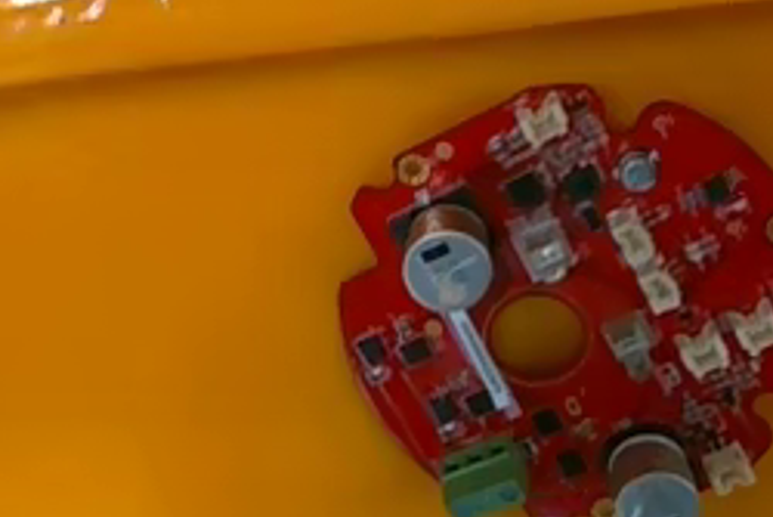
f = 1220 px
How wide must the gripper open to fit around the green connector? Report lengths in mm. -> 18
